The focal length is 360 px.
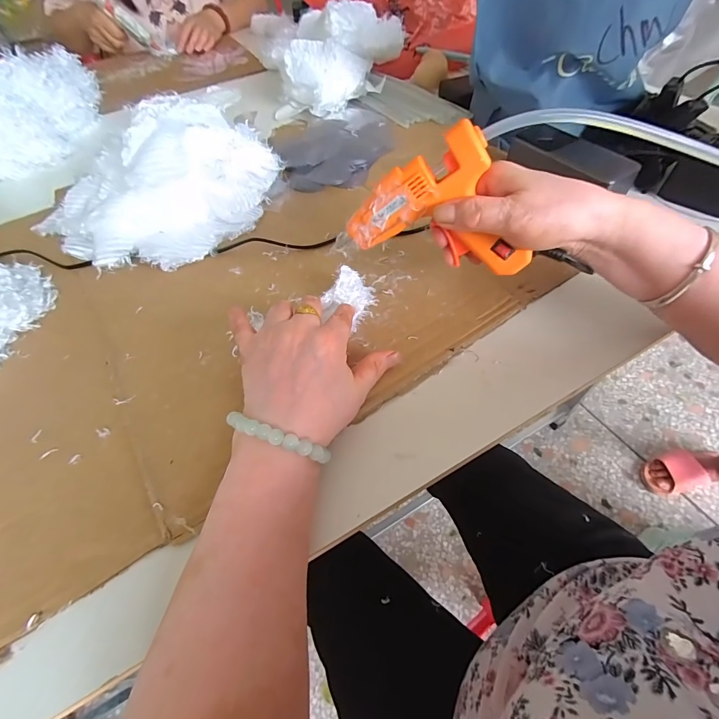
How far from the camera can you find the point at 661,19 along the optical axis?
1.185ft

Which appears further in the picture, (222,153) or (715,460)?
(715,460)

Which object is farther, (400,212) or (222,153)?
(222,153)

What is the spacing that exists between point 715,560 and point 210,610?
0.265 metres

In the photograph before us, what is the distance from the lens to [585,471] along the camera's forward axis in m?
1.029

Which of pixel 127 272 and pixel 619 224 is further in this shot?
pixel 127 272

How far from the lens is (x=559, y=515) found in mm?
420

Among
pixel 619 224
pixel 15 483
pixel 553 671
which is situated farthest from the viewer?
pixel 15 483

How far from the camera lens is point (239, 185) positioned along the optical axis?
427 millimetres

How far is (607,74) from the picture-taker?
40.9 centimetres

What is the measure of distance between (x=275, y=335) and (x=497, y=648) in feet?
0.970

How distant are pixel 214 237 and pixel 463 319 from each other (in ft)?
0.963

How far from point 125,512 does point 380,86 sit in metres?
0.705

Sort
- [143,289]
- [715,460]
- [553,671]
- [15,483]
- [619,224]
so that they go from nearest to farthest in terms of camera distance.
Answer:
[553,671]
[619,224]
[15,483]
[143,289]
[715,460]

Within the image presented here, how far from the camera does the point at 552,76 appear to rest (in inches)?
16.78

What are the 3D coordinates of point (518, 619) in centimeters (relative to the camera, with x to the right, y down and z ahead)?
(12.7, 20.8, 29.1)

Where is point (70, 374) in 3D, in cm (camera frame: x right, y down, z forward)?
(-26.4, 1.4, 33.1)

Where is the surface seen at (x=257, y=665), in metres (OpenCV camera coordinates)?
(-0.047, 0.142, 0.169)

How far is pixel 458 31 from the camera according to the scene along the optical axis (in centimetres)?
75.0

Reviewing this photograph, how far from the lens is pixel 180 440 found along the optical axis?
0.287m

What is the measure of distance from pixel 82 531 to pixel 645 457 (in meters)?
1.286

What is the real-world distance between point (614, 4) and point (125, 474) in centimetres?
61.2

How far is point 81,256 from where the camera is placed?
420 millimetres
